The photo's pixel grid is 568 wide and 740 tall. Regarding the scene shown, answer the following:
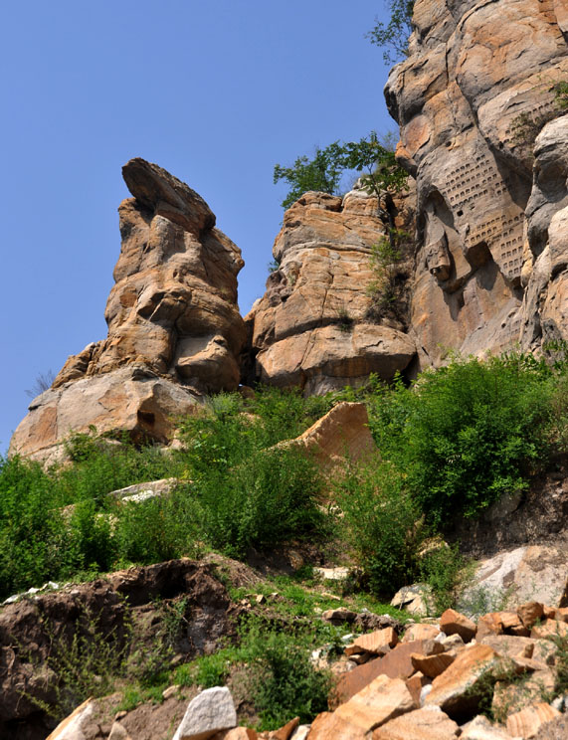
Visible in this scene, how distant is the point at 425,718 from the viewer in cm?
435

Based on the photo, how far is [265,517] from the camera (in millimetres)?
9516

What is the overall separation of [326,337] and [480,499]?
13.5 meters

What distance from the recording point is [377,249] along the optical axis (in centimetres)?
2484

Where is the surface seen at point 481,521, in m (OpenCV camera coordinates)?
(2.74, 2.10, 9.23)

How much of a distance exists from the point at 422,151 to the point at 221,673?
60.7ft

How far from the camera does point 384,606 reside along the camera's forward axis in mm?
8109

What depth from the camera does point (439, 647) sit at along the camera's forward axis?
17.4 feet

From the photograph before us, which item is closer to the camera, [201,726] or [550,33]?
[201,726]

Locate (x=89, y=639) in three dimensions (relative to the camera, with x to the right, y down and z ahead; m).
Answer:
(-1.85, 2.55, 6.32)

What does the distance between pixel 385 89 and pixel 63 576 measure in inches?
831

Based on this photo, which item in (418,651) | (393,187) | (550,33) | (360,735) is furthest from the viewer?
(393,187)

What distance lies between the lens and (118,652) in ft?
20.6

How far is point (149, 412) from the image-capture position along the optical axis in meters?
19.4

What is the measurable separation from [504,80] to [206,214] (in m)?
12.6

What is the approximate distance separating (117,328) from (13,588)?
15.6m

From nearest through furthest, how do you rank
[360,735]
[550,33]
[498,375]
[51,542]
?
[360,735] → [51,542] → [498,375] → [550,33]

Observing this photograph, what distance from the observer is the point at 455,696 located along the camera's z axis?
4.59 metres

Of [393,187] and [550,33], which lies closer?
[550,33]

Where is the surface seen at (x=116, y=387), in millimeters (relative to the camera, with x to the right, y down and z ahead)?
(-5010, 522, 19953)

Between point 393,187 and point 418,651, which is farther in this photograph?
point 393,187

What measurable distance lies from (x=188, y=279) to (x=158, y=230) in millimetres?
2495

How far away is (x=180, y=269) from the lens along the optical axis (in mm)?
23641
